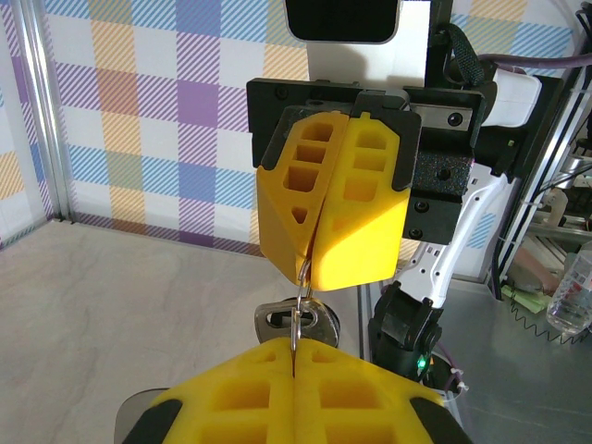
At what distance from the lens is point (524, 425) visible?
50.7cm

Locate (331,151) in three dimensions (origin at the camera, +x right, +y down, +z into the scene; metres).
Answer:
(0.014, -0.024, 0.121)

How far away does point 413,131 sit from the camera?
0.411 feet

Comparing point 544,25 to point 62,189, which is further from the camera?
point 62,189

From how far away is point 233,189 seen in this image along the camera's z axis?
0.832 meters

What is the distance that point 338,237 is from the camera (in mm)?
100

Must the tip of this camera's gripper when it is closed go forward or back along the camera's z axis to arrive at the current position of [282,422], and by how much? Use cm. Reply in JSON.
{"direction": "back", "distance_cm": 3.4}

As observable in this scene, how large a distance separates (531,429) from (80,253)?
83.4 centimetres

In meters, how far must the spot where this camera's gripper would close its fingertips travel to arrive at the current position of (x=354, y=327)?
0.587

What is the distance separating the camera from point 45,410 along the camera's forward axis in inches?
17.53

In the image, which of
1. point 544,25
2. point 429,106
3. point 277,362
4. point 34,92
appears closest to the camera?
point 277,362

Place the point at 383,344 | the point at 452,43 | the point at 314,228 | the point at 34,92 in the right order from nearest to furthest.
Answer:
the point at 314,228 < the point at 452,43 < the point at 383,344 < the point at 34,92

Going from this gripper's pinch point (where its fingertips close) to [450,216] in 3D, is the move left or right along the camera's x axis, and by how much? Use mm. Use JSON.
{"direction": "right", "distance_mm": 70}

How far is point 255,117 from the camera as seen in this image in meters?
0.165

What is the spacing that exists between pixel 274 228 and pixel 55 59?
874mm

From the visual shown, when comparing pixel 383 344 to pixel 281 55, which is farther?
pixel 281 55

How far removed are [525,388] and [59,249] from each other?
0.890 meters

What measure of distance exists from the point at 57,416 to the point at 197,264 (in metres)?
0.365

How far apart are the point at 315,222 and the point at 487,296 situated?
81.1cm

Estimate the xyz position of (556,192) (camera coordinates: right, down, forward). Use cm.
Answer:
(81.3, -9.3, 110.1)

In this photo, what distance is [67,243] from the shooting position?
764mm

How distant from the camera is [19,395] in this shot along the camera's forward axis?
1.500 feet

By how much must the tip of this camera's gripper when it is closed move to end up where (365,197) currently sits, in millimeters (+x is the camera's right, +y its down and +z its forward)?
(23, -43, 22)

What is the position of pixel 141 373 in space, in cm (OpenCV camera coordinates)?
(-21.0, 21.1, 50.8)

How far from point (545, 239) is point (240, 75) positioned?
1009mm

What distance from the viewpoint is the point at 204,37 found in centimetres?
69.7

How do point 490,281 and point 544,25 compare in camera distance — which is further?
point 490,281
